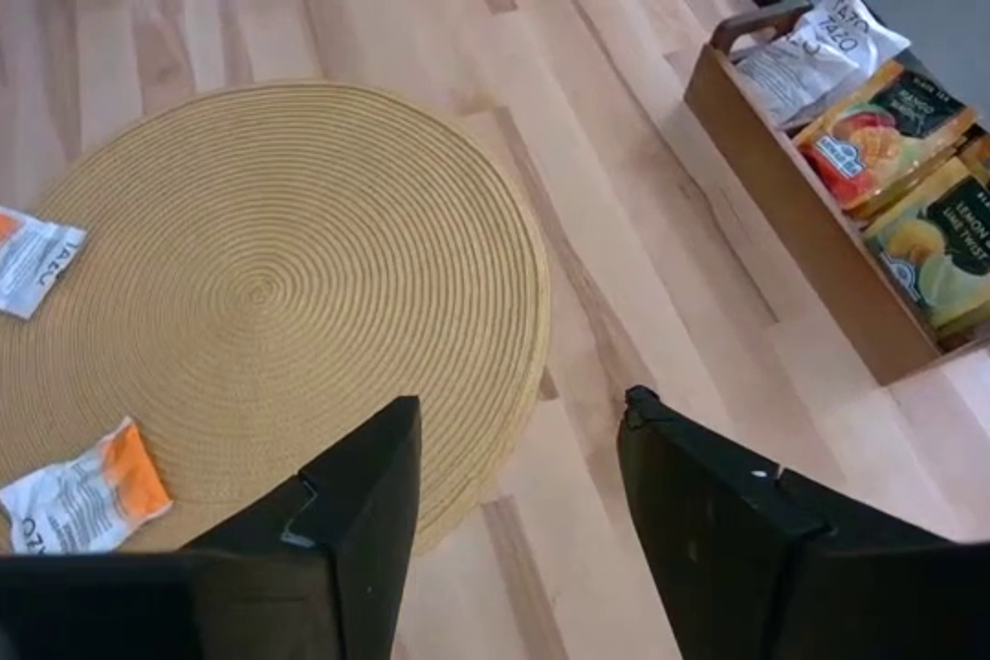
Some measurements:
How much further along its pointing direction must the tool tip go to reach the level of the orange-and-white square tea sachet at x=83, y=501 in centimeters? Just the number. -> 16.5
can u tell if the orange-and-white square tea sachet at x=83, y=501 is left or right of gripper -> left
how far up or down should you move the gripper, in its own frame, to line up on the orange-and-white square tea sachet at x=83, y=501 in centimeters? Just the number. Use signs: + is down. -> 14.2
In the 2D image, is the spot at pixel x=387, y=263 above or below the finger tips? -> above
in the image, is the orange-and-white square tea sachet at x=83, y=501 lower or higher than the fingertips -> lower
